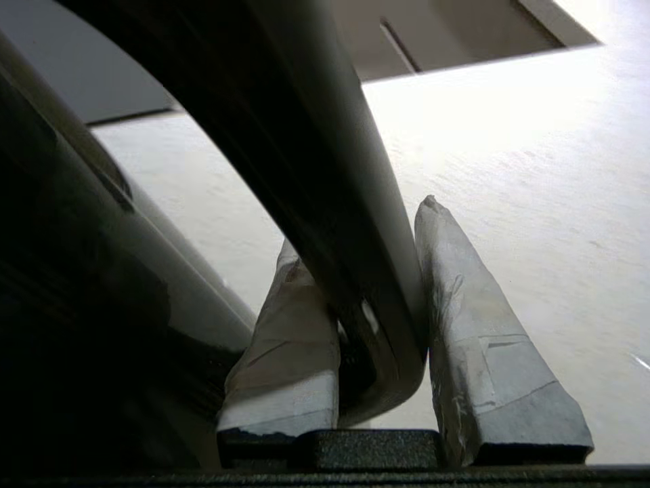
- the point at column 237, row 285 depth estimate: 14.1 inches
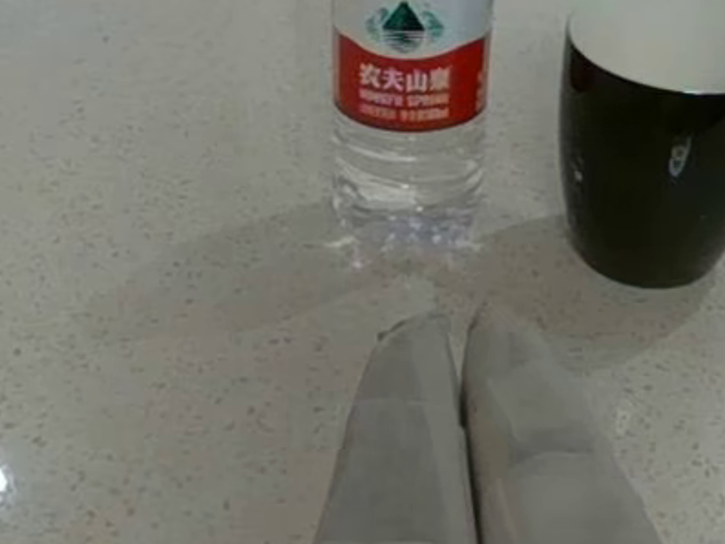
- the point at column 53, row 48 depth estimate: 26.2 inches
